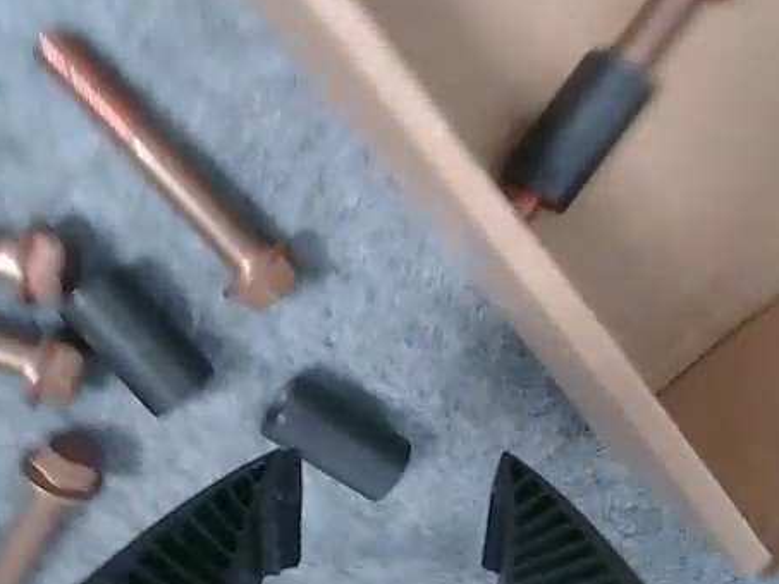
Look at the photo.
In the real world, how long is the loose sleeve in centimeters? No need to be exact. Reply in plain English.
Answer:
In the real world, the longest dimension of the loose sleeve is about 4 cm.
